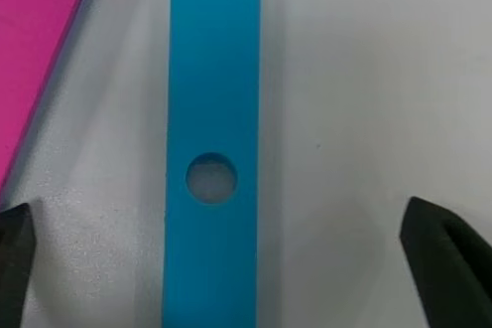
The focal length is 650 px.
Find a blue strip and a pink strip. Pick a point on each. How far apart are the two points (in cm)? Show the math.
Blue strip: at (214, 45), depth ≈ 12.9 cm
Pink strip: at (20, 5), depth ≈ 12.2 cm
Difference in the image plane ≈ 3.8 cm
Depth difference = 12.9 - 12.2 = 0.7 cm
Total distance = √(difference in the image plane² + depth difference²) = √(3.8² + 0.7²) = 3.9 cm
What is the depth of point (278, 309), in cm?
13.3
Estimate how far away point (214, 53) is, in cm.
12.9
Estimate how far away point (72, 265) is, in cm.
13.1
